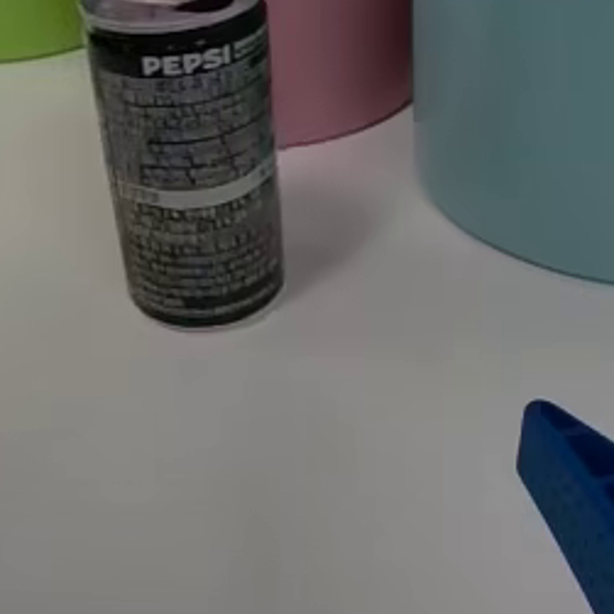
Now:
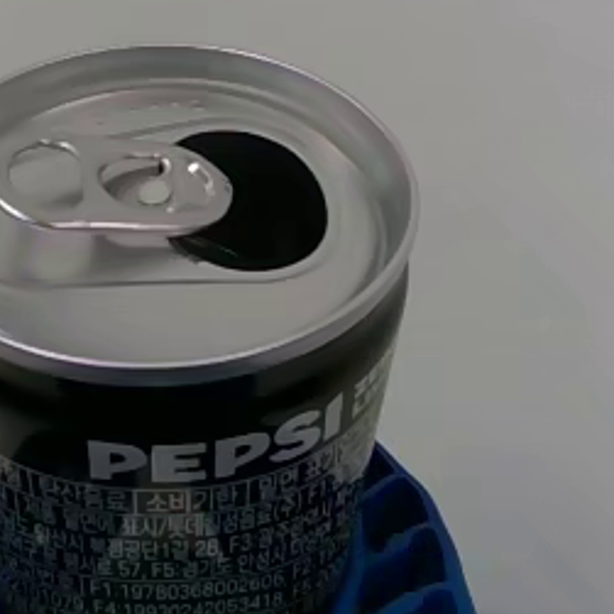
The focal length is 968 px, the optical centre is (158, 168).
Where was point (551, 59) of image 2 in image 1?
out of view
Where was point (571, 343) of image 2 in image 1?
out of view
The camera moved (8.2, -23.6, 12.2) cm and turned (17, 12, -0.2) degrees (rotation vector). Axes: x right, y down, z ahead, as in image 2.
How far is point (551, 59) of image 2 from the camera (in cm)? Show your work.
In image 1: out of view, so can't triangulate
Depth by eye ≈ 21.3 cm
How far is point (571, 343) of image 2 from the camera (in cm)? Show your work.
In image 1: out of view, so can't triangulate
Depth by eye ≈ 22.6 cm
